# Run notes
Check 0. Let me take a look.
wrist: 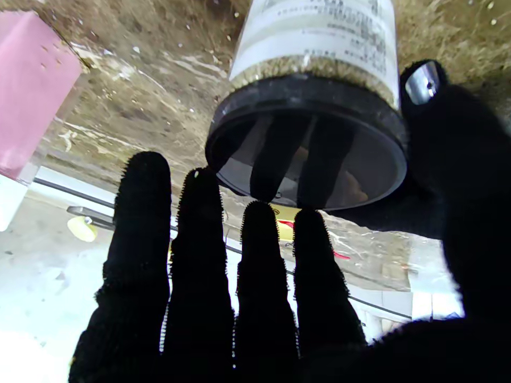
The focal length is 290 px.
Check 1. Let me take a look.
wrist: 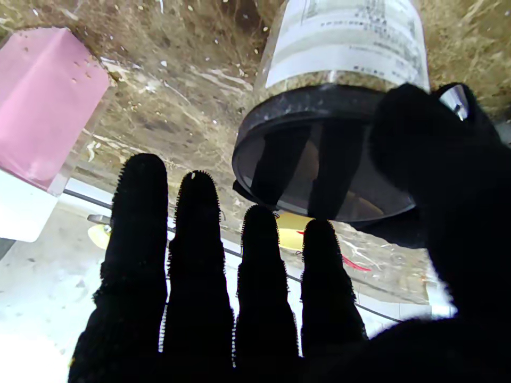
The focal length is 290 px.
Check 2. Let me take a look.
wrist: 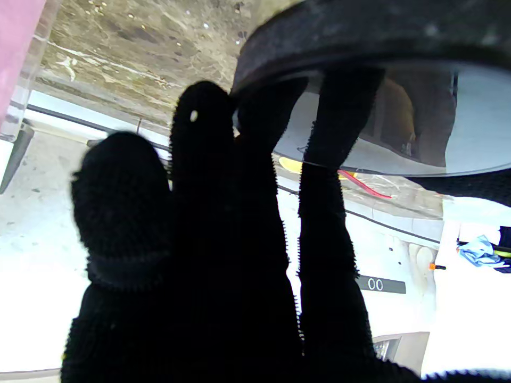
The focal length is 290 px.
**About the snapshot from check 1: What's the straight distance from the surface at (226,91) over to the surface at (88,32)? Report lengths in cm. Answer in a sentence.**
I get 9.9 centimetres.

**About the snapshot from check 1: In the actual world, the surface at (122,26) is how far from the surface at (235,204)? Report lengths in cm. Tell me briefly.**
28.0 centimetres or so.

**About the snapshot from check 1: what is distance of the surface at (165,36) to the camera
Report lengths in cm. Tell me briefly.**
Roughly 18.7 centimetres from the viewpoint.

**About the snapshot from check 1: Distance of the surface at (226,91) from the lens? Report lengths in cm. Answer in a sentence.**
It's roughly 22.0 centimetres from the lens.

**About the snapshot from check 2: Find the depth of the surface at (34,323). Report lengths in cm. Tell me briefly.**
Roughly 36.1 centimetres from the viewpoint.

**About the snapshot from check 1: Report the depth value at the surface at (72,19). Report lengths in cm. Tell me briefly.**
Depth: 19.1 centimetres.

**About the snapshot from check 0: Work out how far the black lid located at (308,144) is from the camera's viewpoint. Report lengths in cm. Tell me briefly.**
Maybe 9.1 centimetres.

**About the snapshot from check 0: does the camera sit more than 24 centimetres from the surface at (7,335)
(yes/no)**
Yes.

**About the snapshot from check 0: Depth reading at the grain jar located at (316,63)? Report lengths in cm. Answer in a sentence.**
It's roughly 9.3 centimetres from the lens.

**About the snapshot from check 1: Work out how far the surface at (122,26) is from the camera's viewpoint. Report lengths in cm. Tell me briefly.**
18.7 centimetres or so.

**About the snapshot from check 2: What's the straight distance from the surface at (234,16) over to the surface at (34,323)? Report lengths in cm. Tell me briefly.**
Around 41.3 centimetres, point to point.

